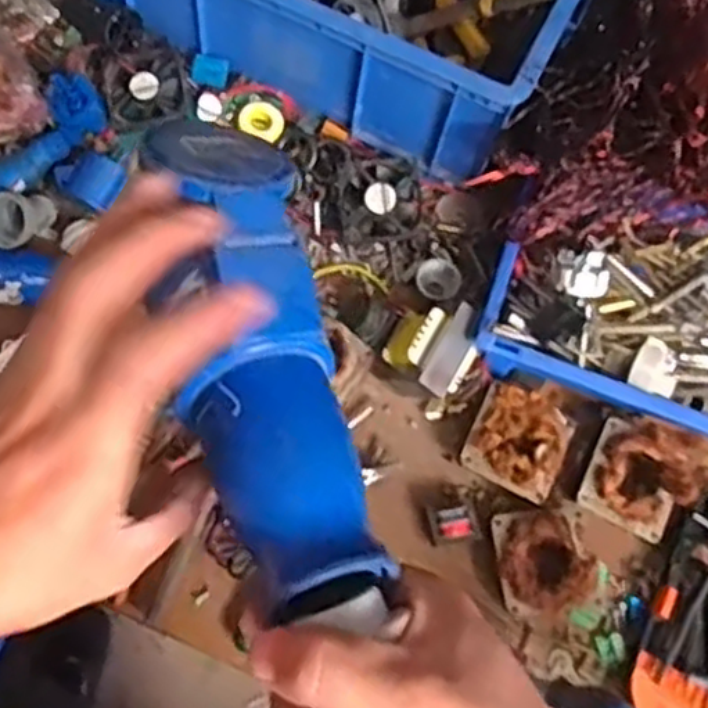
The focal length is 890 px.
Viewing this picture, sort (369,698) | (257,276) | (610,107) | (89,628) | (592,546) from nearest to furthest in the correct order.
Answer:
(369,698) < (257,276) < (610,107) < (592,546) < (89,628)

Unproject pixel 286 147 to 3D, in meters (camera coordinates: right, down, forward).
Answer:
(-0.071, -0.217, 0.909)

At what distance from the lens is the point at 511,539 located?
0.80 metres

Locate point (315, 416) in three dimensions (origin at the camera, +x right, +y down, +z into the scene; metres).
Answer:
(-0.015, 0.022, 0.334)

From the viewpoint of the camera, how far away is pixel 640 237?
2.742 feet

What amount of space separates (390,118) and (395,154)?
37 mm

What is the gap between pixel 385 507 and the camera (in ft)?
2.75

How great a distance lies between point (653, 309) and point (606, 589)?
24.8 centimetres

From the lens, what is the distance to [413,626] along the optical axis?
0.30 metres

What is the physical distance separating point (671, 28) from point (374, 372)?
406mm

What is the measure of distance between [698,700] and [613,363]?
0.28m

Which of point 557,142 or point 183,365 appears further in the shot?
point 557,142

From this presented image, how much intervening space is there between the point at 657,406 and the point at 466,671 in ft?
1.89

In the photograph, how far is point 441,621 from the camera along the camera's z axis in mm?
300

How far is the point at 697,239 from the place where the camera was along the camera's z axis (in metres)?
0.83

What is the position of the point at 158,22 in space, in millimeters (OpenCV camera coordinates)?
(-209, -355, 899)

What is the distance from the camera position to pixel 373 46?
77.8cm

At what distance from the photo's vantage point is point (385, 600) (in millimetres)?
309

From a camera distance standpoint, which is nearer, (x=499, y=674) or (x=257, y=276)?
(x=499, y=674)

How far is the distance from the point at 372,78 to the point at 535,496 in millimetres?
413

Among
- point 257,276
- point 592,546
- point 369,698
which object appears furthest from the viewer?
point 592,546

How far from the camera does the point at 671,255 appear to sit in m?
0.83

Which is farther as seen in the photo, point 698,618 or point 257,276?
point 698,618
